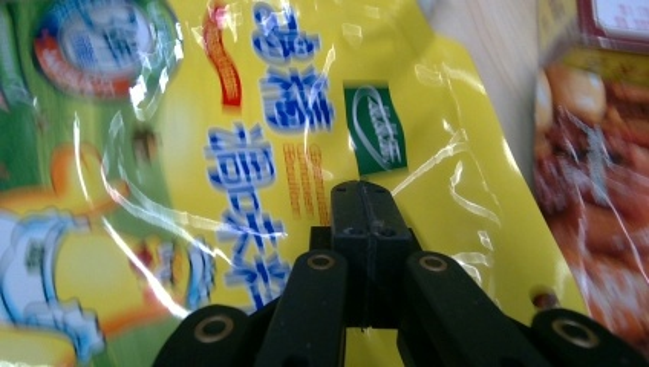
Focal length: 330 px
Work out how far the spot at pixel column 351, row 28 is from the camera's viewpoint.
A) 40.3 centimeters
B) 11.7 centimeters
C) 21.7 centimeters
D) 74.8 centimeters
B)
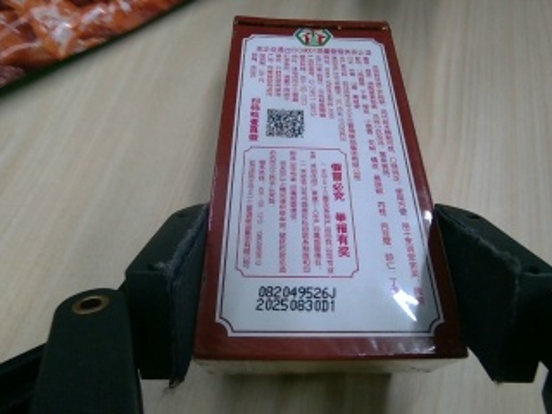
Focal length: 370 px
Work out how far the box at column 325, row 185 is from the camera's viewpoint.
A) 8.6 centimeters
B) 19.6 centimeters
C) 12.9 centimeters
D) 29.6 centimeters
A)
